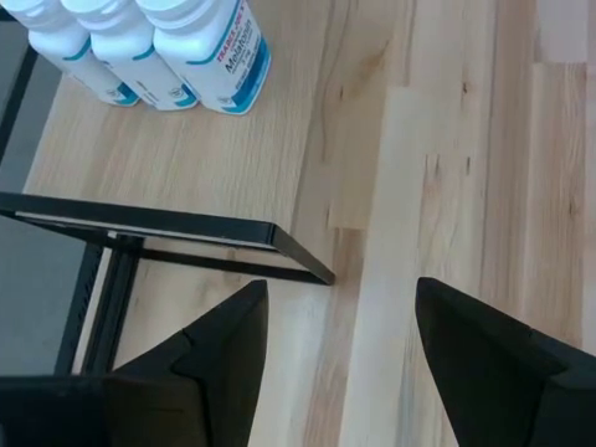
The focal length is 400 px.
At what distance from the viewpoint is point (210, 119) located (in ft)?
0.850

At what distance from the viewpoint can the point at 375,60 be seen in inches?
16.18

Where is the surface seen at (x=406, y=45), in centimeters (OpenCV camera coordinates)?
(11.0, -18.1, 40.7)

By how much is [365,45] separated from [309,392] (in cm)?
34.5

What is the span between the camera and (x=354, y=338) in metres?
0.345

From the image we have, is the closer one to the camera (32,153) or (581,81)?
(581,81)

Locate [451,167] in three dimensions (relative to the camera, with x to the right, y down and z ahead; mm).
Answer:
(140, -51, 364)

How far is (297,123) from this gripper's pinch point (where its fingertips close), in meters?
0.157

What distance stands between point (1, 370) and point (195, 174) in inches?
63.99

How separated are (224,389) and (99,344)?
1.195ft

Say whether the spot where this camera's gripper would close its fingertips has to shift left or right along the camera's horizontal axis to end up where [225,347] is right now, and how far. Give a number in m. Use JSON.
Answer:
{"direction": "left", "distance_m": 0.024}

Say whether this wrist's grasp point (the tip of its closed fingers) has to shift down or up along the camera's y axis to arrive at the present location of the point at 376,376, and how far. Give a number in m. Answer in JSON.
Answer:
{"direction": "down", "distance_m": 0.108}

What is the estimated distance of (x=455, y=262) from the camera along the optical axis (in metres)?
0.341

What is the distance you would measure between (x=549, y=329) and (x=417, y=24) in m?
0.314

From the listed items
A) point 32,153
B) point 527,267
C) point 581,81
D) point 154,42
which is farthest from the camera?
point 32,153

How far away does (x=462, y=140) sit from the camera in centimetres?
36.8

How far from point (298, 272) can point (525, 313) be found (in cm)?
19.2

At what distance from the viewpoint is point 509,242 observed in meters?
0.335

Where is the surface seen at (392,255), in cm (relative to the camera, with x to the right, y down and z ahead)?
(8.4, 2.8, 35.6)

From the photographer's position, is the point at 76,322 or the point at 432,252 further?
the point at 76,322

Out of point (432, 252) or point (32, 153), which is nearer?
point (432, 252)

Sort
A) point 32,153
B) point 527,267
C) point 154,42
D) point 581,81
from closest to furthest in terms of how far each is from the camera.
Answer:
point 154,42, point 527,267, point 581,81, point 32,153

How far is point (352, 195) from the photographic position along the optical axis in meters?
0.379

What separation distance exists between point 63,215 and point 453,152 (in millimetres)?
314

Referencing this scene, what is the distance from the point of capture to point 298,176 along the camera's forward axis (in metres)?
0.235

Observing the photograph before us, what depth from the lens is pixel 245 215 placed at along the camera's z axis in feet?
0.772

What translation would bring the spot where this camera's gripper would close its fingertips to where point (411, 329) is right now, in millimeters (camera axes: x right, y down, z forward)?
(84, 69, 226)
